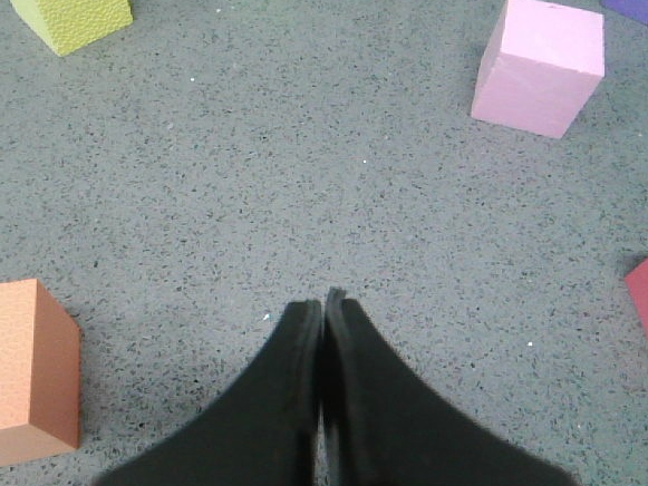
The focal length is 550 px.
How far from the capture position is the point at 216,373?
280 millimetres

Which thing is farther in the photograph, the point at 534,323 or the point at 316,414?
the point at 534,323

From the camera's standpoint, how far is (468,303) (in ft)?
1.01

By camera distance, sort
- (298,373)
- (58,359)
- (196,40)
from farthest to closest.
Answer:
1. (196,40)
2. (58,359)
3. (298,373)

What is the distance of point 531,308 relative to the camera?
0.31m

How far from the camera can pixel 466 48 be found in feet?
1.35

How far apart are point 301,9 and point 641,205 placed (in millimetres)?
280

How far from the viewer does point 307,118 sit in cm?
36.6

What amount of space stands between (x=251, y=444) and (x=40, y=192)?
0.31 meters

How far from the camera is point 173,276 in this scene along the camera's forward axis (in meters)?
0.30

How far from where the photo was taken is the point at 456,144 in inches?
14.35

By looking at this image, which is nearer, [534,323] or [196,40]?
[534,323]

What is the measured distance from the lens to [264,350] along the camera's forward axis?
3.81 inches

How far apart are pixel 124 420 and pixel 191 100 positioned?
0.21 meters

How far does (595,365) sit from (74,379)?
26.3 centimetres

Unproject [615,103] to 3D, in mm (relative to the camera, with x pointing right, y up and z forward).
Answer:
(210, 101, 393)

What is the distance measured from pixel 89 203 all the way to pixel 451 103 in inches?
9.73

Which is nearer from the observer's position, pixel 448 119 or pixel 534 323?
pixel 534 323

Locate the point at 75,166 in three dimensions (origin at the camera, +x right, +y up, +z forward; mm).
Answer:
(-153, 47, 335)

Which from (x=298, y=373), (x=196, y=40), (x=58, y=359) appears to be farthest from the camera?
(x=196, y=40)

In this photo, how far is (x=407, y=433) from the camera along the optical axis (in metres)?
0.07

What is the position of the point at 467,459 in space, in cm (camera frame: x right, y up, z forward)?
(1.6, -2.5, 6.5)

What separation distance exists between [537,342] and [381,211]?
0.370ft
